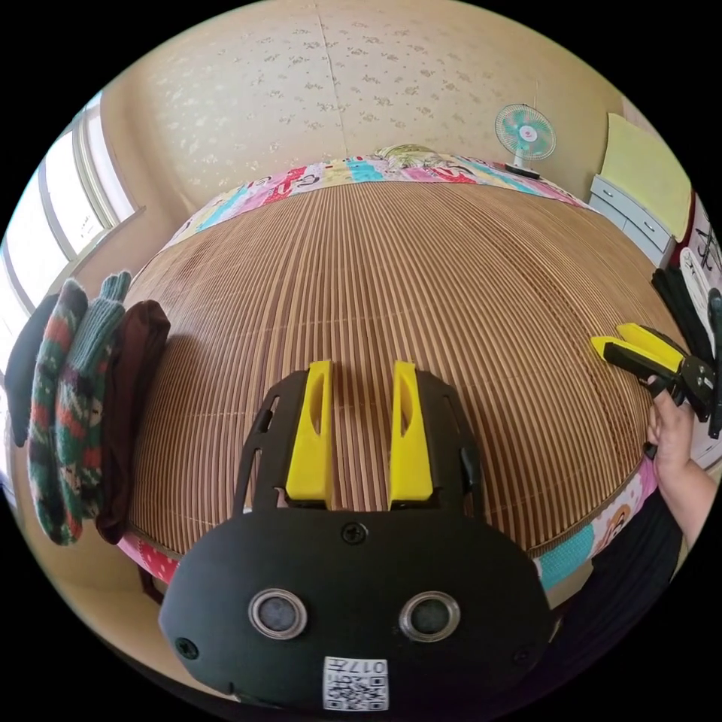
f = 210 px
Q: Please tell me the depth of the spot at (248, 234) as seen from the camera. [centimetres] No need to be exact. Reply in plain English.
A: It's roughly 42cm from the lens.
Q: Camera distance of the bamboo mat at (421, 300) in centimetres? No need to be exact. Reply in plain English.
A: Approximately 22cm.
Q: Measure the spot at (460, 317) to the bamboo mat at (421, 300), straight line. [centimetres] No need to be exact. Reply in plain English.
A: They're about 5cm apart.
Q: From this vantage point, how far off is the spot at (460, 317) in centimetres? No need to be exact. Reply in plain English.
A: 20cm, roughly.
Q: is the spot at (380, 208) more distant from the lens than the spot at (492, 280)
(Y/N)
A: Y
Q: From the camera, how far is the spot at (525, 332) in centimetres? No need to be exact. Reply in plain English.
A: About 18cm from the camera.
